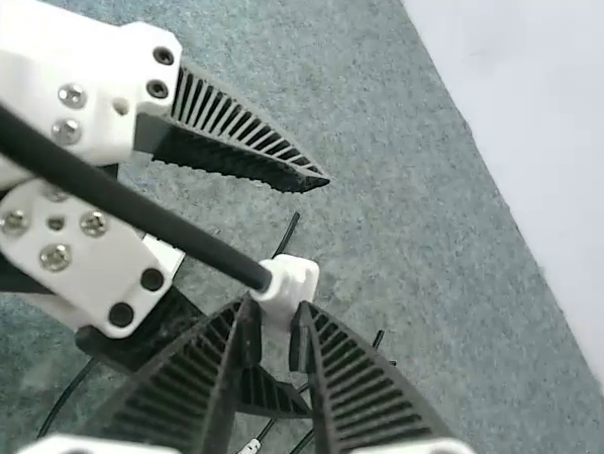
Who's closer to the camera, point [365, 224] or the white plug at [288, 277]? Reply in plain English.
Answer: The nearer to the camera, of point [365, 224] and the white plug at [288, 277], is the white plug at [288, 277].
Who's closer to the camera, point [519, 290] or point [19, 252]? Reply in plain English.
Answer: The nearer to the camera, of point [519, 290] and point [19, 252], is point [19, 252].
Who's closer to the camera, point [529, 245] or point [34, 179]? Reply in plain English.
Answer: The nearer to the camera, of point [529, 245] and point [34, 179], is point [34, 179].
Who's closer to the camera, point [462, 337] or point [256, 308]? Reply in plain English.
Answer: The nearer to the camera, of point [462, 337] and point [256, 308], is point [256, 308].
dist the white plug at [288, 277] to point [19, 252]? Reply in plain English.
Answer: From the white plug at [288, 277] to point [19, 252] it is 6.3 cm.
